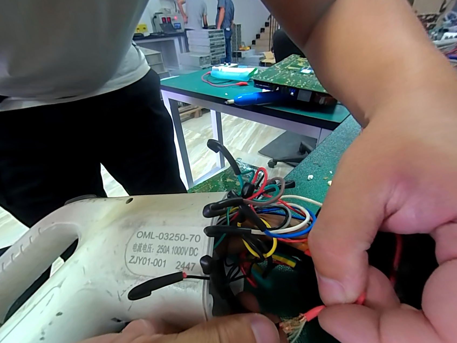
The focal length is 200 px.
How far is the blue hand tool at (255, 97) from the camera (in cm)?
48.4
